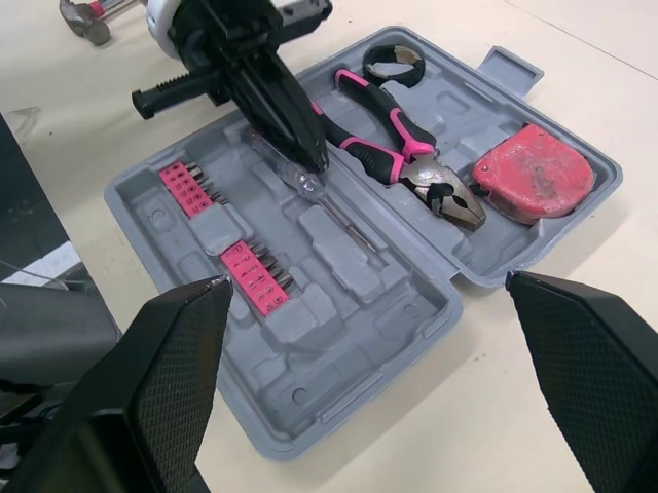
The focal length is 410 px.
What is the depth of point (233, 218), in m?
0.239
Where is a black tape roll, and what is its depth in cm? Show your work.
Pixel: (389, 53)
Endpoints: (363, 66), (425, 66)
Span in the image = 425 - 363 = 62 px
Actual span ≈ 4.5 cm
Depth = focal length × actual span / span in the image = 410 × 4.5 / 62 = 29.8 cm
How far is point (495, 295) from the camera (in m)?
0.215
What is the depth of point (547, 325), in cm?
8.2
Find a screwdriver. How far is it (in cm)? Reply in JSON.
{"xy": [295, 177], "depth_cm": 25.5}
